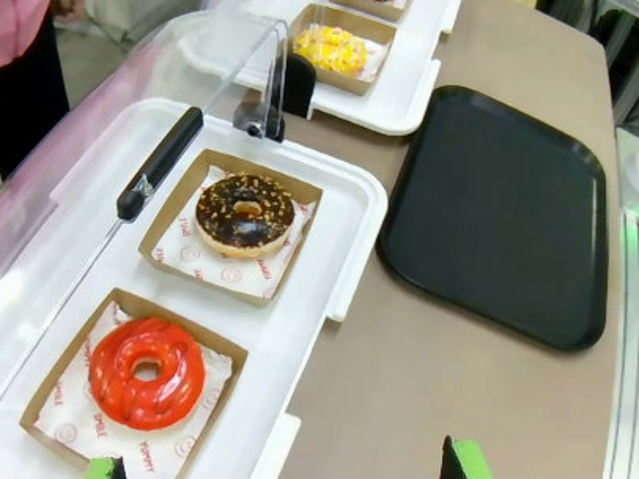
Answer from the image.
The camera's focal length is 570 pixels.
Sorting the red glazed donut at <140, 404> and the chocolate donut at <246, 210> by pixel row counted from the top, smallest first, which ends up first in the list: the chocolate donut at <246, 210> or the red glazed donut at <140, 404>?
1: the red glazed donut 2: the chocolate donut
Answer: 2
Tap the chocolate donut at <246, 210> on its right side, camera view. Does the chocolate donut at <246, 210> end up farther or closer, relative to the red glazed donut at <140, 404>?
1: closer 2: farther
Answer: 1
If this photo were flipped top to bottom, would the red glazed donut at <140, 404> appear to the left or right of the chocolate donut at <246, 210>?
1: left 2: right
Answer: 1
